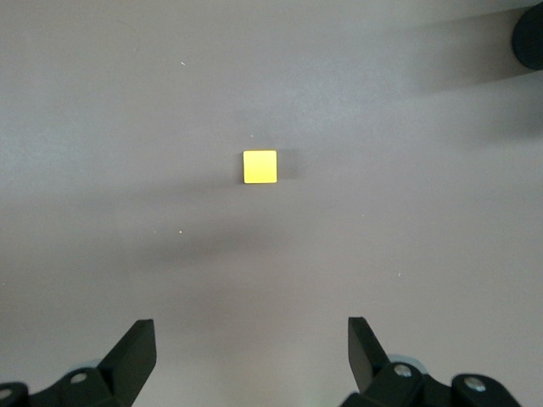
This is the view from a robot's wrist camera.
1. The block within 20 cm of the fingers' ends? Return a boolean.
false
